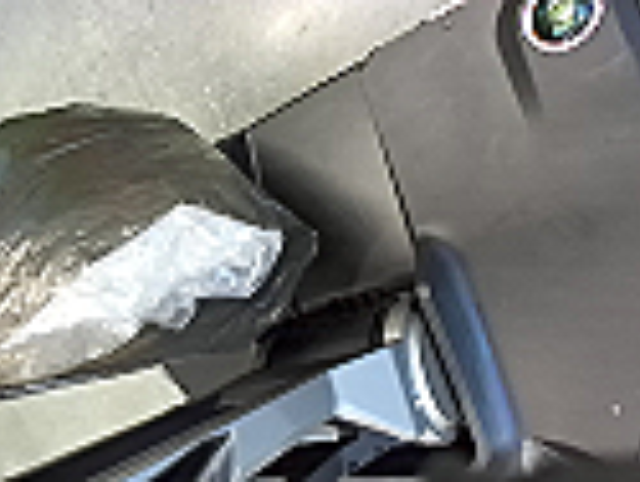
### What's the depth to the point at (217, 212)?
34.5 centimeters.

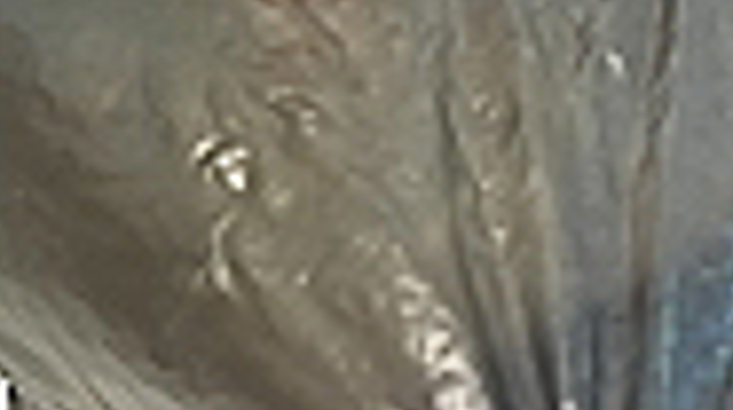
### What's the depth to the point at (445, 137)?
12.9 centimeters.

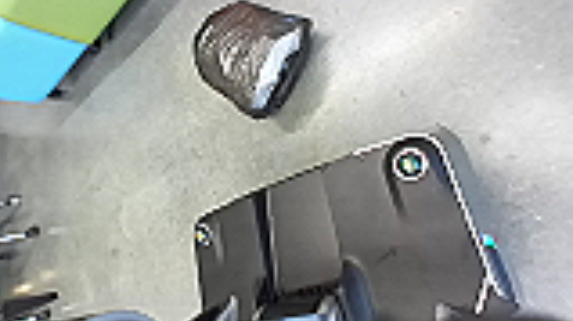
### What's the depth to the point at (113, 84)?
158.5 centimeters.

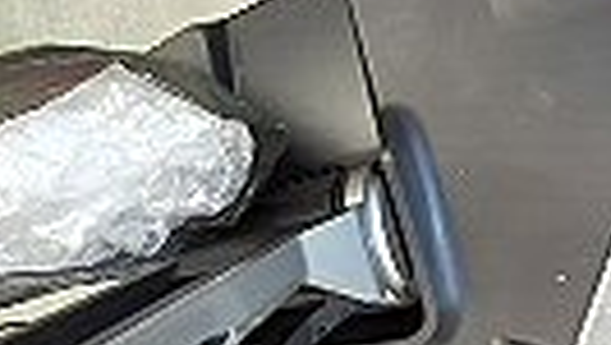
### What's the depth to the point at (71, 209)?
25.0 centimeters.

